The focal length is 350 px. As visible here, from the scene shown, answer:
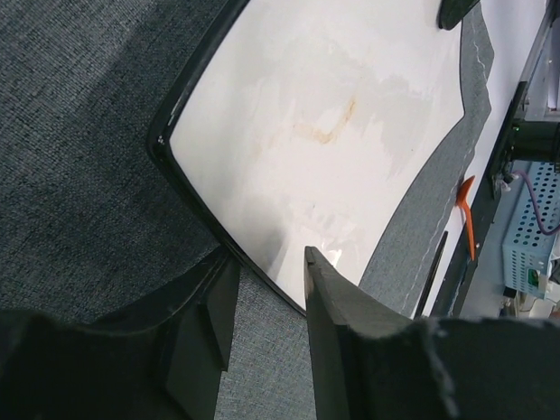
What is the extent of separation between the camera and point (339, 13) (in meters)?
0.156

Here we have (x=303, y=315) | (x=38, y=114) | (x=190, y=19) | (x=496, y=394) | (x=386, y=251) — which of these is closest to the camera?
(x=496, y=394)

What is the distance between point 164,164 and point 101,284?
50 millimetres

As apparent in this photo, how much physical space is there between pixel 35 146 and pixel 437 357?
0.379 feet

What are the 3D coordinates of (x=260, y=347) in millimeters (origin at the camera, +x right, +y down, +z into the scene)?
(-11, 78, 199)

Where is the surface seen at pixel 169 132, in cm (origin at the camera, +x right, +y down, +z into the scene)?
(-3.3, -2.3, 10.7)

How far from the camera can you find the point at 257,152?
0.142 meters

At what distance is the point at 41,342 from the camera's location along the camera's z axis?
0.111ft

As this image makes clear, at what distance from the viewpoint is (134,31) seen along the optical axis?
4.56 inches

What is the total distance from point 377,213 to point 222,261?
0.168m

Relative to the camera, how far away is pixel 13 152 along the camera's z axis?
9.9cm

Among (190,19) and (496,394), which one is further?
(190,19)

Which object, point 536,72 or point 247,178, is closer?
point 247,178

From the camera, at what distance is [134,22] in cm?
11.5

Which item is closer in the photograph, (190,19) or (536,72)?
(190,19)

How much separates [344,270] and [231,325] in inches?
5.01

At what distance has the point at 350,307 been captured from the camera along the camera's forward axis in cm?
8.1

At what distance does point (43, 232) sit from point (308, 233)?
0.119 meters

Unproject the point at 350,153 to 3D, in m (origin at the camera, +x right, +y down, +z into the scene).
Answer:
(0.040, -0.032, 0.201)

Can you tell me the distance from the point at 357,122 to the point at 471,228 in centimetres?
35.3

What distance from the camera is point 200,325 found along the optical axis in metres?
0.082

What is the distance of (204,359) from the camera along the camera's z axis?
8.6 centimetres

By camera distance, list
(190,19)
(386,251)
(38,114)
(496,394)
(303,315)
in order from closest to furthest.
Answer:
(496,394)
(38,114)
(190,19)
(303,315)
(386,251)
